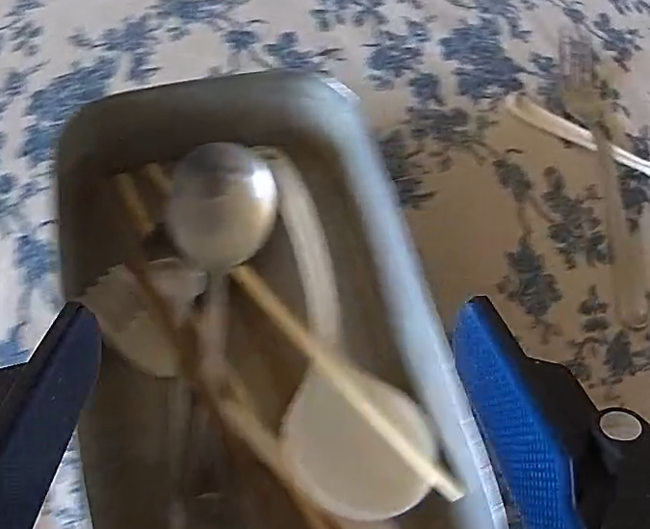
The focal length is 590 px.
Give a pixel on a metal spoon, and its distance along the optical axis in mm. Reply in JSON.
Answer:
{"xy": [223, 204], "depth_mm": 231}

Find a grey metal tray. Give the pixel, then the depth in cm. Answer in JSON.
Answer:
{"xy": [89, 195], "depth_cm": 23.3}

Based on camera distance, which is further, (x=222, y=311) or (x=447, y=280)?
(x=447, y=280)

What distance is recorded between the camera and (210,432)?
0.724 ft

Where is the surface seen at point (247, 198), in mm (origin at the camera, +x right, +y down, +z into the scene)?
(-30, -26, 232)

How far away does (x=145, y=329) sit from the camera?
0.224m

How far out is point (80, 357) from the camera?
10.7 cm

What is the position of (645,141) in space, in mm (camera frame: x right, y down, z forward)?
(196, -66, 317)

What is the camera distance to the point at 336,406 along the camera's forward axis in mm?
212

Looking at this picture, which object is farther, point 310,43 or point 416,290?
point 310,43

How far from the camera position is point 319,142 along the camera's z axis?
266 mm

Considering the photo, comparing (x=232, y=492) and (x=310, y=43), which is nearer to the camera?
(x=232, y=492)

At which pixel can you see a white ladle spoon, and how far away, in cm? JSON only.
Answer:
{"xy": [349, 455], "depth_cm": 20.2}

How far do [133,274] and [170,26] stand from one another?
0.535 feet

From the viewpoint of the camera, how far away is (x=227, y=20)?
315mm

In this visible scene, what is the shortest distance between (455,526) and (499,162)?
0.182 metres

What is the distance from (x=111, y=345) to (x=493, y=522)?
158mm

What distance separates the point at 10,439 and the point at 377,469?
14.6cm

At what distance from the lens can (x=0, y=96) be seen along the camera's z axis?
27.4 centimetres

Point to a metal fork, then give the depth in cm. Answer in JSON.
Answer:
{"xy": [588, 104], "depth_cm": 31.7}

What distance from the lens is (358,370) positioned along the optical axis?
0.790 feet
